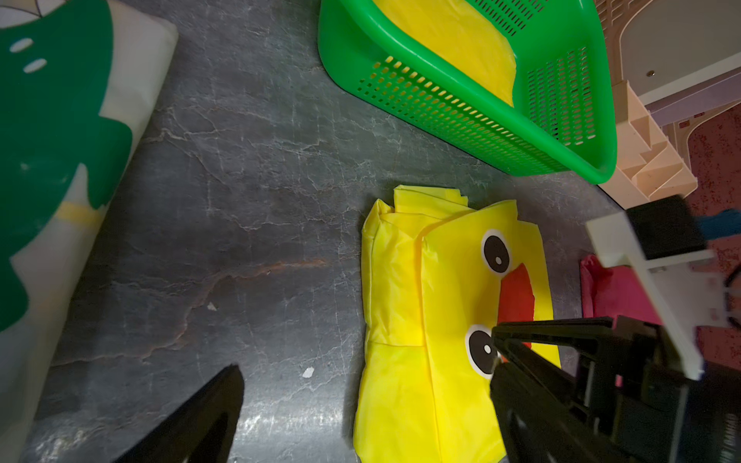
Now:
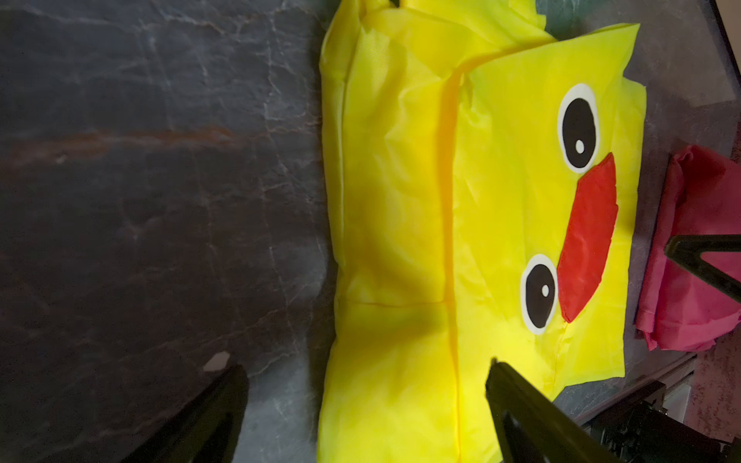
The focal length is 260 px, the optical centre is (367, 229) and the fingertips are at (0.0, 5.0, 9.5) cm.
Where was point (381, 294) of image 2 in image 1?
[390, 338]
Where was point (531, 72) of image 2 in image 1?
[459, 228]
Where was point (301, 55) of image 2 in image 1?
[353, 227]
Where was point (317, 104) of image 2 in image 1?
[359, 246]
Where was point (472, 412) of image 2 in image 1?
[445, 425]
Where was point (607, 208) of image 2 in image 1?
[526, 298]
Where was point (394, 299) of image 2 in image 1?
[396, 342]
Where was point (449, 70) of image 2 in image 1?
[416, 233]
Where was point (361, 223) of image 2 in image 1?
[379, 301]
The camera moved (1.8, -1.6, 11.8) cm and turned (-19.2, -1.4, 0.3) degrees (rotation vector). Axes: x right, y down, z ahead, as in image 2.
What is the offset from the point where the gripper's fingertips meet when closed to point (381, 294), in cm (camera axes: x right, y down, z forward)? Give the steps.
Same point in image 1: (390, 338)
Lens distortion: small, but non-square pixels can throw off triangulation
Depth by eye: about 10.5 cm
Right of the camera = (x - centre x) * depth / focal length = (381 - 367) * 10.5 / 260 = 0.6 cm
Down from the camera = (y - centre y) * depth / focal length = (294 - 229) * 10.5 / 260 = 2.6 cm
From the fingertips = (right, down, depth) - fingertips = (0.6, 2.6, 10.5) - (0.0, 5.0, 9.5) = (0.6, -2.4, 1.0) cm
Is that point where the fingertips would close? no
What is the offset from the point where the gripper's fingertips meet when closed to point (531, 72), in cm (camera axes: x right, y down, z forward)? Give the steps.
Same point in image 1: (459, 228)
Lens distortion: small, but non-square pixels can throw off triangulation
Depth by eye: about 12.4 cm
Right of the camera: about 7.8 cm
Down from the camera: about -7.0 cm
From the fingertips = (right, down, depth) - fingertips = (7.8, -7.0, 12.4) - (0.0, 5.0, 9.5) = (7.8, -12.0, 2.9) cm
Is that point where the fingertips would close? no
